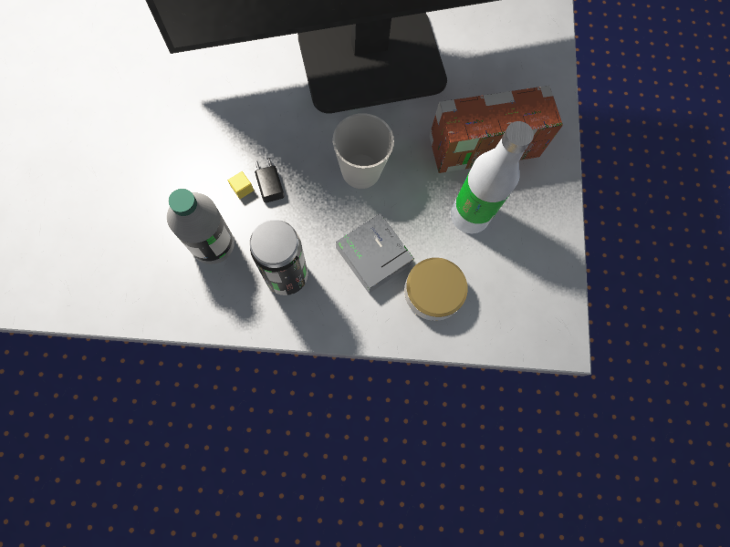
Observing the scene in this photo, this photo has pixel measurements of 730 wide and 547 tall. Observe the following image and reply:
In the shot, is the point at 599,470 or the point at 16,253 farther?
the point at 599,470

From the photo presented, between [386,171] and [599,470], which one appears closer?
[386,171]

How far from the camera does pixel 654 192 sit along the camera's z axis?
187.2cm

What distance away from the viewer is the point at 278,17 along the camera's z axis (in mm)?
724

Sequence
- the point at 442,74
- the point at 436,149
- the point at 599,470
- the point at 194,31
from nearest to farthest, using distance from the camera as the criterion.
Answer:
the point at 194,31, the point at 436,149, the point at 442,74, the point at 599,470

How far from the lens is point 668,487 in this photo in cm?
159.9

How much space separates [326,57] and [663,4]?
1919 mm

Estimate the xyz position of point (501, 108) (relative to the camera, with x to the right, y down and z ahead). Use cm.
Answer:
(19.1, -23.2, 74.0)

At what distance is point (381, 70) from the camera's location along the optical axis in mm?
846

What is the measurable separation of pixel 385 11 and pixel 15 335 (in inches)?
60.41

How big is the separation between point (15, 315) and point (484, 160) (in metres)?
0.66

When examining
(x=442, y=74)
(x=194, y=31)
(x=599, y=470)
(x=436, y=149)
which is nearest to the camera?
(x=194, y=31)

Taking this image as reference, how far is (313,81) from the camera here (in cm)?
83.5

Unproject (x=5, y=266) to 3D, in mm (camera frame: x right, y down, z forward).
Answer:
(-505, -10, 743)

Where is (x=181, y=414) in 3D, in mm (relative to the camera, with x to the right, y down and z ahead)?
(-557, 427, 1600)

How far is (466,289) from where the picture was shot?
0.73 metres

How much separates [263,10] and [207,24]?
0.08 meters

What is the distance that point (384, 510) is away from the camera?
154.9 cm

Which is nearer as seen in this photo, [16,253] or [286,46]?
[16,253]

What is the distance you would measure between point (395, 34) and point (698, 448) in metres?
1.56

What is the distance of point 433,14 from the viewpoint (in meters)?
0.89

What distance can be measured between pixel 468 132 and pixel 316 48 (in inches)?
12.02

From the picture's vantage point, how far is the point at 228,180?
0.77 metres
